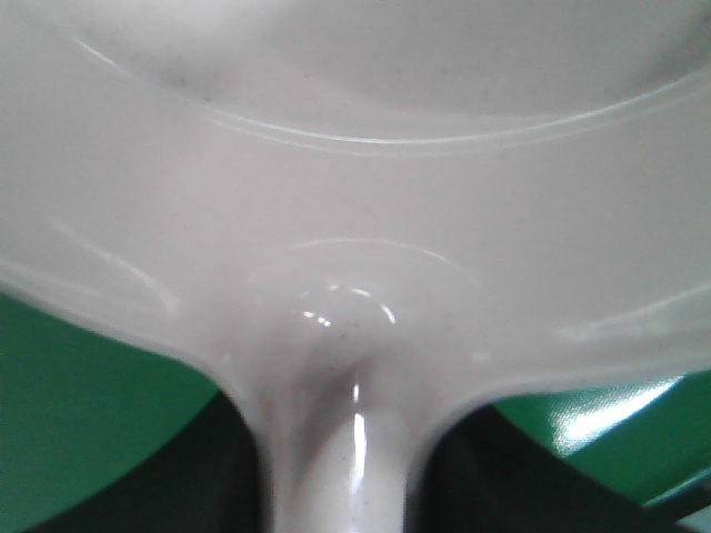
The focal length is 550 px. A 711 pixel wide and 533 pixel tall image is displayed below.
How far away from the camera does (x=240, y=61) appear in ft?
0.360

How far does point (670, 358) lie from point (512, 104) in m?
0.073

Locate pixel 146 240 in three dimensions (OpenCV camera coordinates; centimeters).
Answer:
(-3.8, 0.0, 10.6)

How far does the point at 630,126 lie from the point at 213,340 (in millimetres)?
90

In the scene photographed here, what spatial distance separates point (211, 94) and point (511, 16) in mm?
60

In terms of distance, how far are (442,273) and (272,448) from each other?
0.045m

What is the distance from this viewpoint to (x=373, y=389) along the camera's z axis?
9.4 cm

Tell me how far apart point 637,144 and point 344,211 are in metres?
0.057

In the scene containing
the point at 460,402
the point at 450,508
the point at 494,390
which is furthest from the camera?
the point at 494,390

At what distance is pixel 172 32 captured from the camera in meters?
0.108

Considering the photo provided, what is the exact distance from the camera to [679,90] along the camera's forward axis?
10.3 centimetres

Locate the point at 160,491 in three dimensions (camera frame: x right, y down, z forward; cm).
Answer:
(-2.2, 3.0, 6.6)

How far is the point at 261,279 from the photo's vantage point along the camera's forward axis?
4.19 inches

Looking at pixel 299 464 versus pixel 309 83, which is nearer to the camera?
pixel 299 464

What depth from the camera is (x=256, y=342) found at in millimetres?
101

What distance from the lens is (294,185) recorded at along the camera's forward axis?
0.370ft

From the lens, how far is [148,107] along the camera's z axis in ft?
0.364

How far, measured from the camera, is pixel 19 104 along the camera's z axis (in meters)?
0.106

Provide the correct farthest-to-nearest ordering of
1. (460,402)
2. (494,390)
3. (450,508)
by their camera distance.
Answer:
(494,390)
(460,402)
(450,508)

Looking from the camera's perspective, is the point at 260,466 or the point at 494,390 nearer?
the point at 260,466

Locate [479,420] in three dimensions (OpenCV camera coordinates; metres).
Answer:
(0.021, 0.028, 0.085)

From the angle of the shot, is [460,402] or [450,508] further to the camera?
[460,402]

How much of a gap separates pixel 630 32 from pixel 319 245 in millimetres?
70
